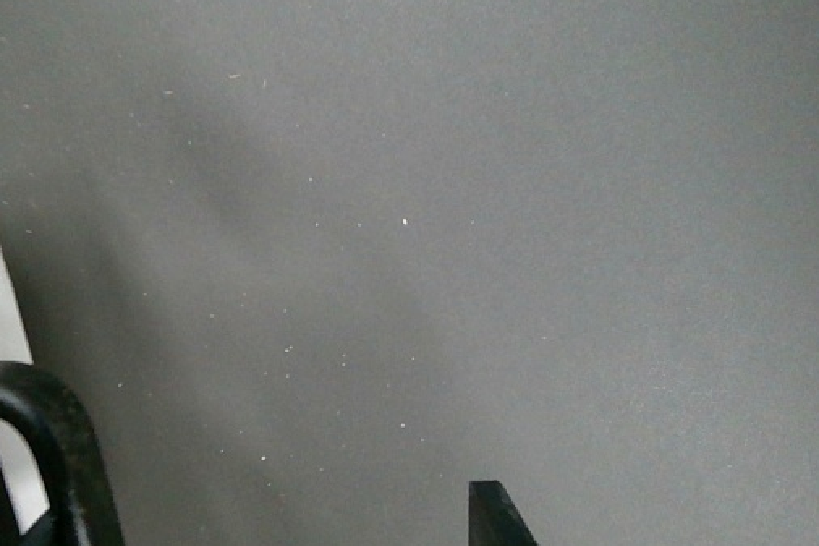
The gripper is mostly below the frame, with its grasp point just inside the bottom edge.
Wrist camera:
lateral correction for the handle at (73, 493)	41 mm left.
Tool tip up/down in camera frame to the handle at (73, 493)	Up.
